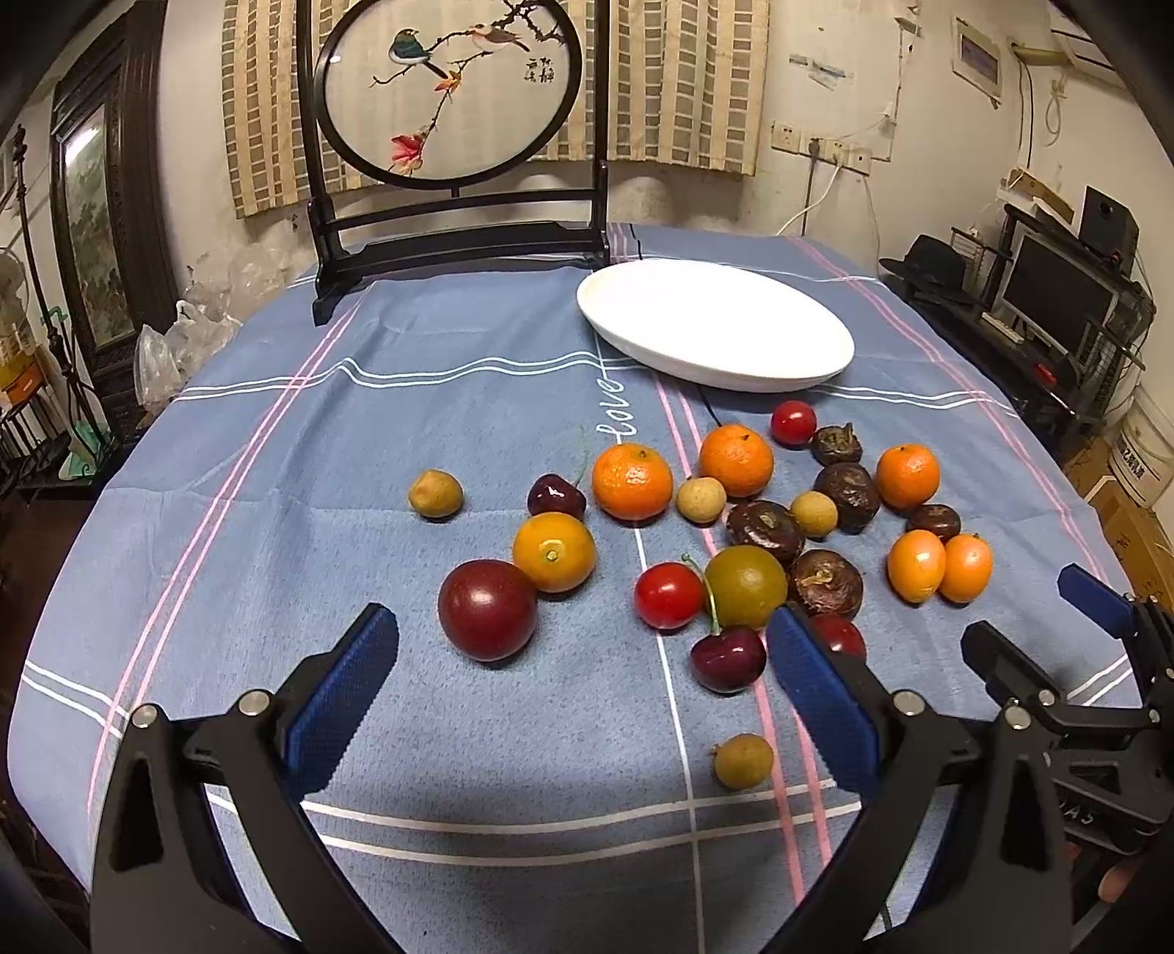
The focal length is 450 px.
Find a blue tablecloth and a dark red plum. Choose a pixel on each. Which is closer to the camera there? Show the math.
Blue tablecloth: pixel (367, 456), depth ≈ 26.8 cm
Dark red plum: pixel (486, 618), depth ≈ 16.1 cm
Compare the depths: 16.1 < 26.8
Answer: dark red plum
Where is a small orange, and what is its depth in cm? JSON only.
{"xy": [552, 551], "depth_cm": 18.3}
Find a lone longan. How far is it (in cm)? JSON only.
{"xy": [743, 762], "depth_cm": 13.0}
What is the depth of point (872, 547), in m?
0.220
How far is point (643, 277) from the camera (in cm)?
44.2
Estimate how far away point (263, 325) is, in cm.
42.8
